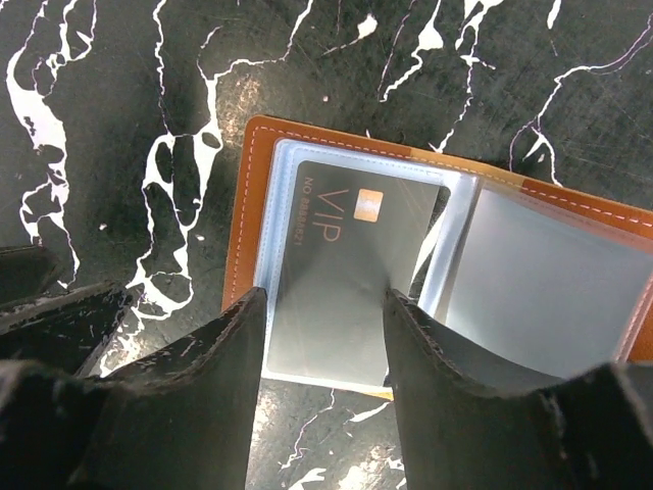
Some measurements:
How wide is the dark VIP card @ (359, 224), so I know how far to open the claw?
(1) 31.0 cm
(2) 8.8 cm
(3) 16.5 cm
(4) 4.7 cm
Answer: 4
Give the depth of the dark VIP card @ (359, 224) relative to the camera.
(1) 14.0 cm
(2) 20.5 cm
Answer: 1
